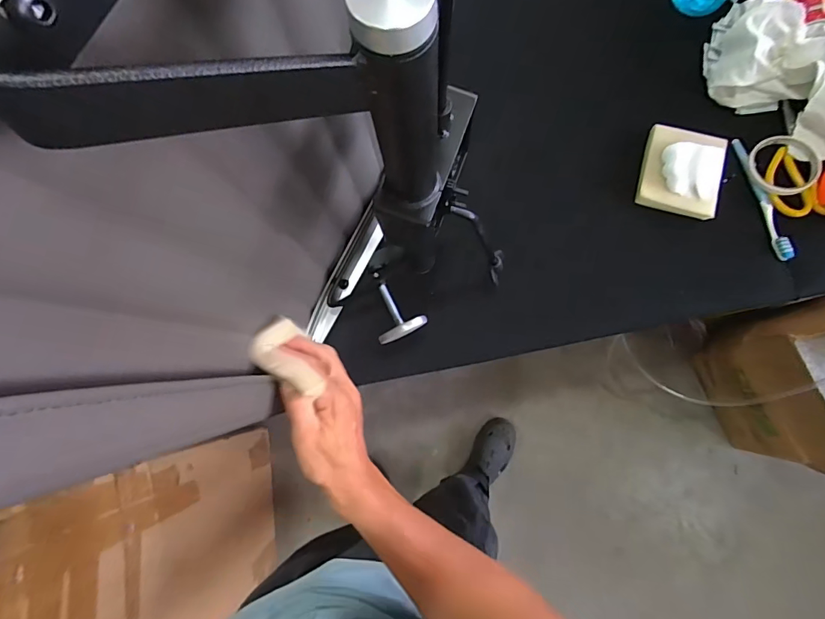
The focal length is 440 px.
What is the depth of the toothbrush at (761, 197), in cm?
61.4
